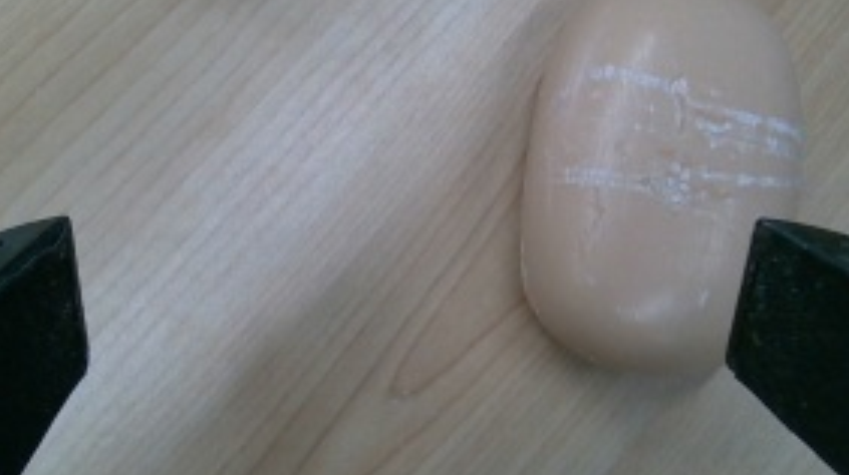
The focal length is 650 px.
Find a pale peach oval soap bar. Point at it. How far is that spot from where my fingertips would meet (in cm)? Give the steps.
Where the fingertips would meet: pixel (396, 266), depth ≈ 11.2 cm
Pale peach oval soap bar: pixel (666, 130), depth ≈ 13.5 cm
Forward = object depth - fingertip depth = 13.5 - 11.2 = 2.3 cm
Right of the fingertips ≈ 5.9 cm
Down from the fingertips ≈ -2.7 cm
Distance = sqrt(forward^2 + right^2 + down^2) = sqrt(2.3^2 + 5.9^2 + (-2.7)^2) = 6.9 cm
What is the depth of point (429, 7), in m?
0.171
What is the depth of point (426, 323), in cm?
15.6
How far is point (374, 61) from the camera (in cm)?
16.9
